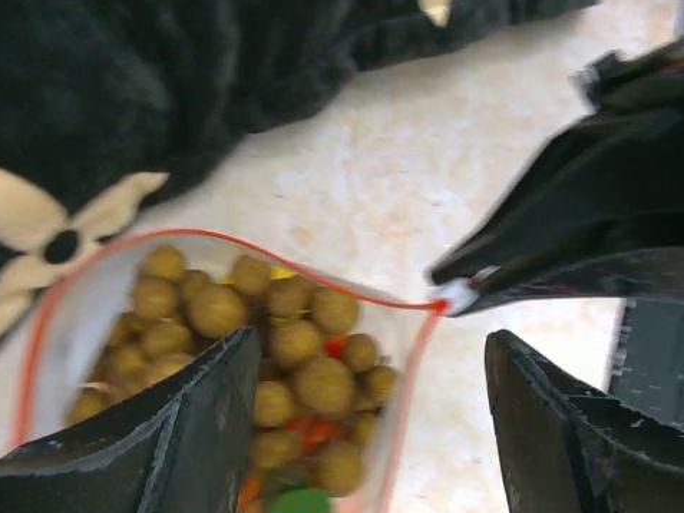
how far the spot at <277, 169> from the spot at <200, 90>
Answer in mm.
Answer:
112mm
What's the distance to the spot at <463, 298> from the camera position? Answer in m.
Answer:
0.208m
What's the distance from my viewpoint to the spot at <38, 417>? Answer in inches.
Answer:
15.5in
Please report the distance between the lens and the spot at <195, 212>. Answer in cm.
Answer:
45.8cm
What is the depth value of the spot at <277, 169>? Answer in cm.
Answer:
47.8cm
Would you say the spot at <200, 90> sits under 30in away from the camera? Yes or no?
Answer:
yes
